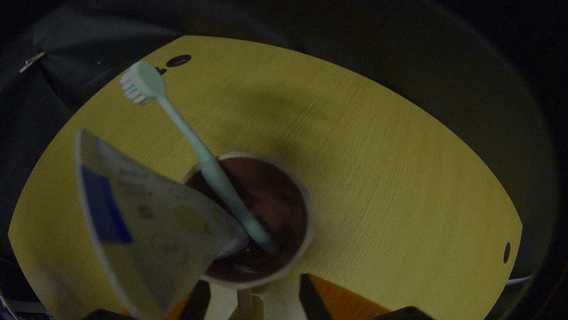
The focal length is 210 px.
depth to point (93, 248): 0.152 m
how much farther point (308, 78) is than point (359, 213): 0.110 m
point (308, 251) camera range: 0.183 m
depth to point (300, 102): 0.284 m
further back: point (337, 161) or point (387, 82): Point (387, 82)
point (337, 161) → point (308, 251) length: 0.119 m
